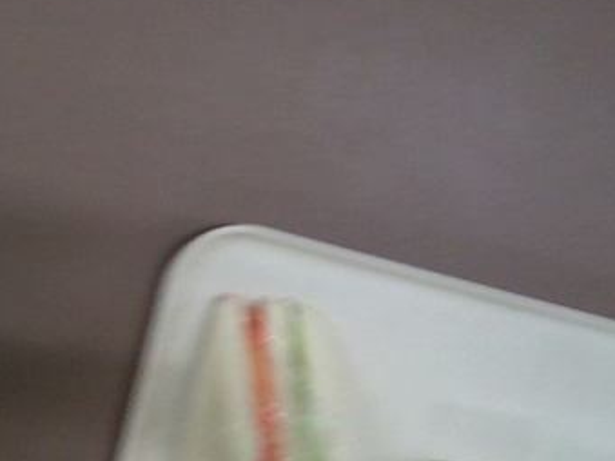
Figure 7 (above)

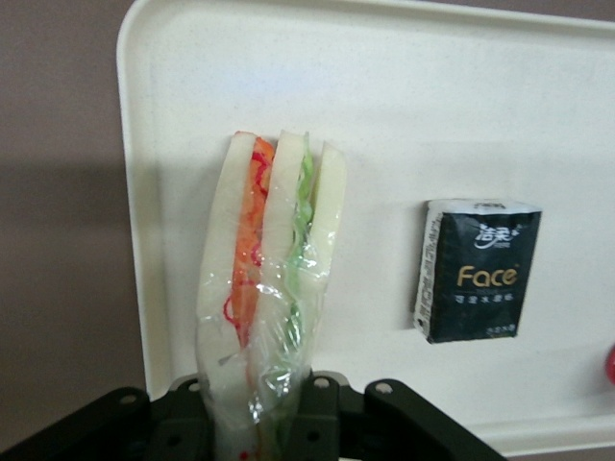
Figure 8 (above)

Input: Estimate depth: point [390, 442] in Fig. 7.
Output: 0.350 meters
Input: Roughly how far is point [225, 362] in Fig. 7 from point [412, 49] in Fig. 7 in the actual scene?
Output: 0.169 meters
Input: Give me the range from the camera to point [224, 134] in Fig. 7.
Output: 0.322 meters
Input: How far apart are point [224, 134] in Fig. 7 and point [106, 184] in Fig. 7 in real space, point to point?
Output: 0.058 meters
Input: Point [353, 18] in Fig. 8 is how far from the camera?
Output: 0.177 meters
